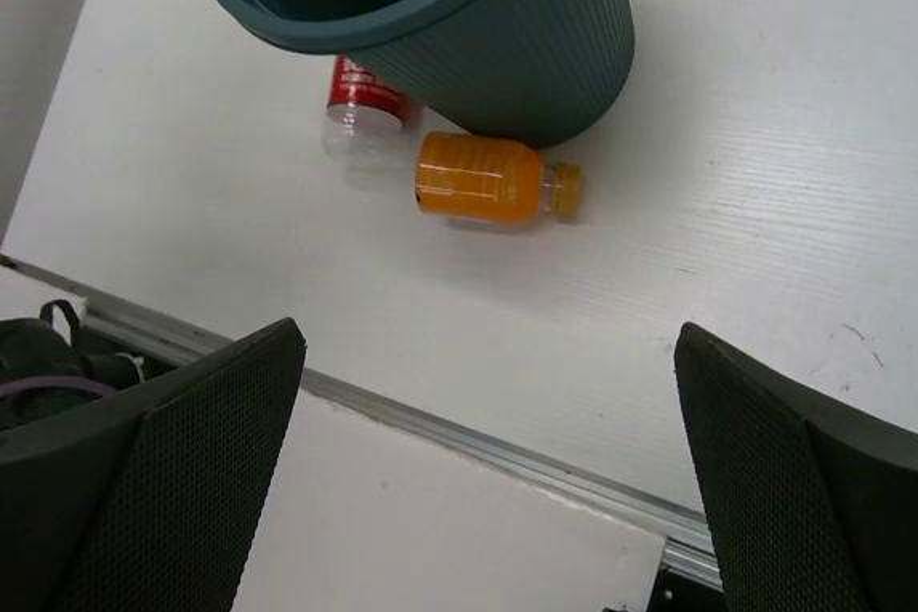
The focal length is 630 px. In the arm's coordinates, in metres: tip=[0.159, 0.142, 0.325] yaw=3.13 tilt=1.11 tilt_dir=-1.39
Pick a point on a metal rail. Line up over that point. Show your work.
Metal rail: at (481, 431)
Spot straight below the gripper: (665, 366)
Offset right in the picture ≈ -0.138 m
Offset up in the picture ≈ -0.048 m
Picture right, in the arm's axes = (cos(yaw), sin(yaw)) = (cos(3.13), sin(3.13)) = (-1.000, 0.012)
Picture up, in the arm's axes = (-sin(yaw), cos(yaw)) = (-0.012, -1.000)
Move = offset right × picture right + offset up × picture up = -0.138 × (-1.000, 0.012) + (-0.048) × (-0.012, -1.000) = (0.139, 0.046) m
Target = tip + move = (0.159, 0.142) + (0.139, 0.046) = (0.298, 0.188) m
Length of the move = √(0.139² + 0.046²) = 0.146 m
Lined up before moving (within 0.02 m)? 0.146 ≥ 0.02, so no
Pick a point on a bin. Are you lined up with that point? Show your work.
Bin: at (527, 29)
Spot straight below the gripper: (665, 366)
Offset right in the picture ≈ -0.038 m
Offset up in the picture ≈ 0.165 m
Picture right, in the arm's axes = (cos(yaw), sin(yaw)) = (cos(3.13), sin(3.13)) = (-1.000, 0.012)
Picture up, in the arm's axes = (-sin(yaw), cos(yaw)) = (-0.012, -1.000)
Move = offset right × picture right + offset up × picture up = -0.038 × (-1.000, 0.012) + 0.165 × (-0.012, -1.000) = (0.036, -0.165) m
Target = tip + move = (0.159, 0.142) + (0.036, -0.165) = (0.195, -0.023) m
Length of the move = √(0.036² + (-0.165)²) = 0.169 m
Lined up (within 0.02 m)? 0.169 ≥ 0.02, so no
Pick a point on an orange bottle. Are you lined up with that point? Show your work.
Orange bottle: at (481, 178)
Spot straight below the gripper: (665, 366)
Offset right in the picture ≈ -0.113 m
Offset up in the picture ≈ 0.130 m
Picture right, in the arm's axes = (cos(yaw), sin(yaw)) = (cos(3.13), sin(3.13)) = (-1.000, 0.012)
Picture up, in the arm's axes = (-sin(yaw), cos(yaw)) = (-0.012, -1.000)
Move = offset right × picture right + offset up × picture up = -0.113 × (-1.000, 0.012) + 0.130 × (-0.012, -1.000) = (0.111, -0.131) m
Target = tip + move = (0.159, 0.142) + (0.111, -0.131) = (0.270, 0.011) m
Length of the move = √(0.111² + (-0.131)²) = 0.172 m
Lined up (within 0.02 m)? 0.172 ≥ 0.02, so no
